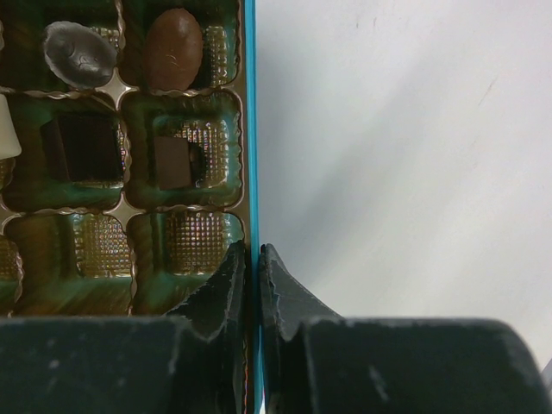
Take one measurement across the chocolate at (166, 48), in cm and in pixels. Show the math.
Real size: about 2.5 cm
Opposite edges: (144, 47), (202, 51)
Size in the image = sqrt((202 - 144)^2 + (51 - 47)^2) = 58 px
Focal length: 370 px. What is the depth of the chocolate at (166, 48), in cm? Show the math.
Depth = focal length * real size / size in the image = 370 * 2.5 / 58 = 15.9 cm
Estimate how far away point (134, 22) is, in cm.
16.0
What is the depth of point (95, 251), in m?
0.178
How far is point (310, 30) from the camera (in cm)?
20.8
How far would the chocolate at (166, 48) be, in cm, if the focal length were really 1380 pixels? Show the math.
Depth = focal length * real size / size in the image = 1380 * 2.5 / 58 = 59.5 cm
